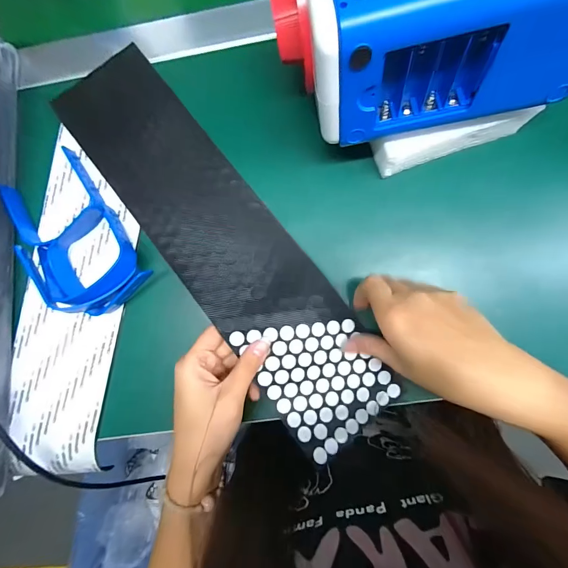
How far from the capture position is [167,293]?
318 mm

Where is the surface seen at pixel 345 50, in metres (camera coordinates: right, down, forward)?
(0.033, -0.126, 0.175)

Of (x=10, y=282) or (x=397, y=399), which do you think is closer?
(x=397, y=399)

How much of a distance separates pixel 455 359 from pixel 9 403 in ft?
1.257

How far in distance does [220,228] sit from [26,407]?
0.819 ft

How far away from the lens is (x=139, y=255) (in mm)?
309

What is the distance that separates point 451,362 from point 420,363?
0.062 feet

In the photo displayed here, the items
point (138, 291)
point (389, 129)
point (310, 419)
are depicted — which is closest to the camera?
point (389, 129)

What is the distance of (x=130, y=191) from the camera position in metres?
0.300

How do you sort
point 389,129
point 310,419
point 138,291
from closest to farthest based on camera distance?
point 389,129 → point 310,419 → point 138,291

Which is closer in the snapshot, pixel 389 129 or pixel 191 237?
pixel 389 129

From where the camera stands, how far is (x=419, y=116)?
232 millimetres

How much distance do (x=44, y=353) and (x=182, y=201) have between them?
0.194 meters

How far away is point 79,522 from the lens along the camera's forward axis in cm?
79.4

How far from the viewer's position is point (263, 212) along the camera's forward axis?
0.300 m

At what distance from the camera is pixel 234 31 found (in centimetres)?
32.5

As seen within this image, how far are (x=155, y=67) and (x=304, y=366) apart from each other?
0.310m

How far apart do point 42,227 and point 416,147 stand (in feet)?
1.139

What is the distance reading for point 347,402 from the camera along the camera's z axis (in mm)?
274

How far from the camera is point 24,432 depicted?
0.305 metres

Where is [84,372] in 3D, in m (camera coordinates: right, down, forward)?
(-0.187, 0.083, 0.304)

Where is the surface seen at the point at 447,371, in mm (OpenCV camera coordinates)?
(103, 55, 205)

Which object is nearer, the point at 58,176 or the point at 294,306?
the point at 294,306
